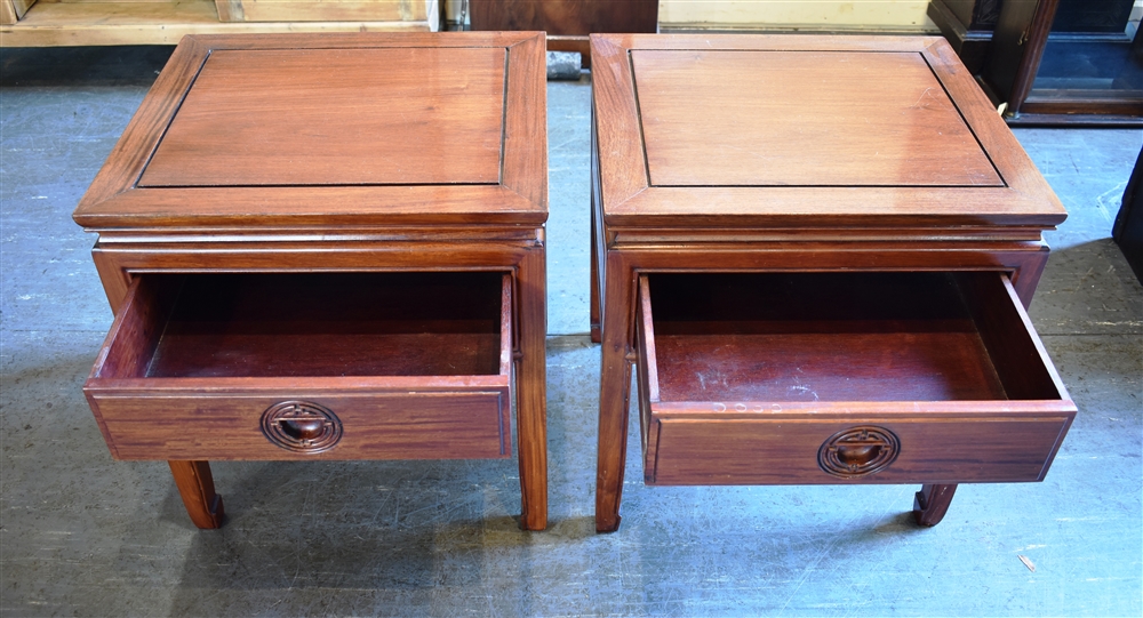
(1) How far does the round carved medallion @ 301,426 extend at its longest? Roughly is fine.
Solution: 0.1 m.
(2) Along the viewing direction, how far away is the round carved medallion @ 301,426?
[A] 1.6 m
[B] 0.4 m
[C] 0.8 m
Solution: A
